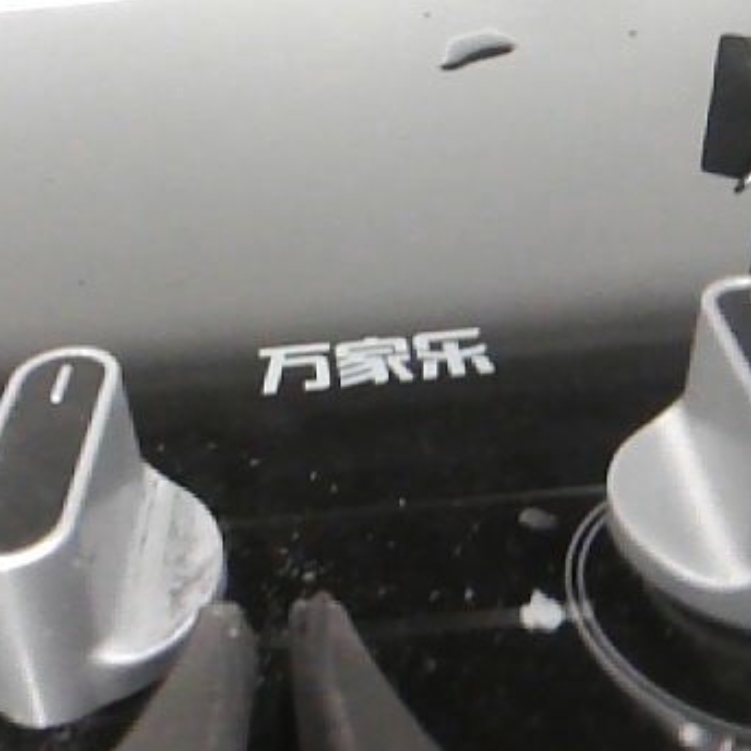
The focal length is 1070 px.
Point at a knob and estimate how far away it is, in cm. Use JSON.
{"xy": [79, 566], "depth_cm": 13.7}
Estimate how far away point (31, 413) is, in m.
0.151
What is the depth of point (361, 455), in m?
0.199
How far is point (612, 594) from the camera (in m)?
0.166
